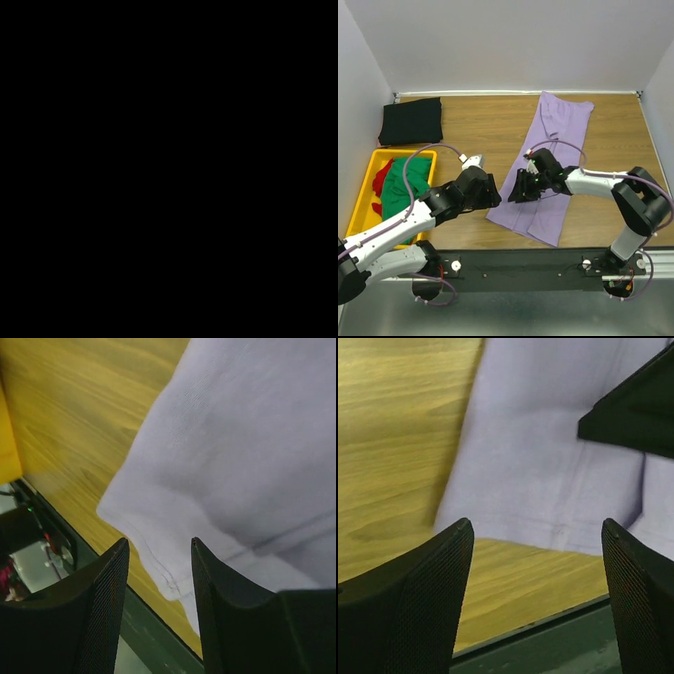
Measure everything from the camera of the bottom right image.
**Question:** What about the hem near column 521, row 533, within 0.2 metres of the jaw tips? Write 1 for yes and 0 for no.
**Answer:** 1

